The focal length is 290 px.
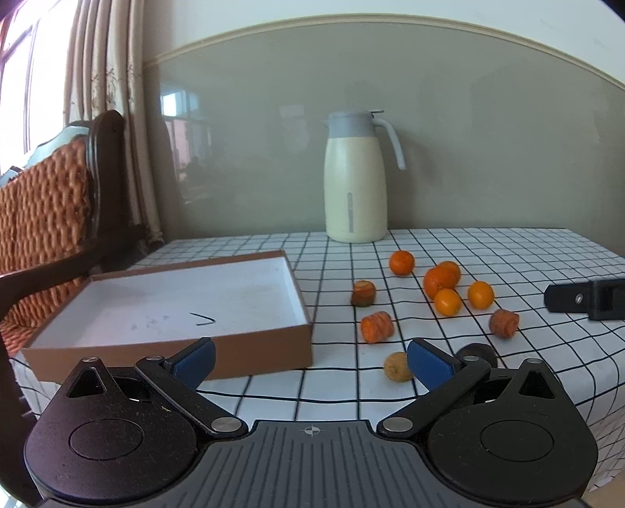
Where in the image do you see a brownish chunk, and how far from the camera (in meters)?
(363, 293), 0.347 meters

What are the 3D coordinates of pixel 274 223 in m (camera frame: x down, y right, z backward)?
(-0.120, -0.099, -0.731)

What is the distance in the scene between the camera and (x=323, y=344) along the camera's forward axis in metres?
0.286

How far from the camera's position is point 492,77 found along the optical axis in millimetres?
525

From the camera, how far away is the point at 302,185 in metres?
0.692

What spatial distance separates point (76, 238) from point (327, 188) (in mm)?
625

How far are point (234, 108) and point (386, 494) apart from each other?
2.550ft

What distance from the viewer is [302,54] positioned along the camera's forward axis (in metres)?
0.573

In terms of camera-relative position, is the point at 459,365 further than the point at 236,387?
No

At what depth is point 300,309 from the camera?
284 mm

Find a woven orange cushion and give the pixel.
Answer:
[47, 215]

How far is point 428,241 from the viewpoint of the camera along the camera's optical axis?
1.880 ft

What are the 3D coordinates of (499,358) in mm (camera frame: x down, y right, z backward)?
(84, 179, -229)

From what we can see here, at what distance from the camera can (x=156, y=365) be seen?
0.085 m

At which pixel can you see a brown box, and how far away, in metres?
(242, 352), 0.235 metres

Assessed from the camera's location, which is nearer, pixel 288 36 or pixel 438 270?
pixel 438 270

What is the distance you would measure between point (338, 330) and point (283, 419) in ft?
0.430

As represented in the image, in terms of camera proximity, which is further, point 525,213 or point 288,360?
point 525,213

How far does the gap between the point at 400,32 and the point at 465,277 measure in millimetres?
614

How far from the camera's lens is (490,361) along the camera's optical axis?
0.182 m

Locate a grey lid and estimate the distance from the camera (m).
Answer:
(351, 125), 0.515 m
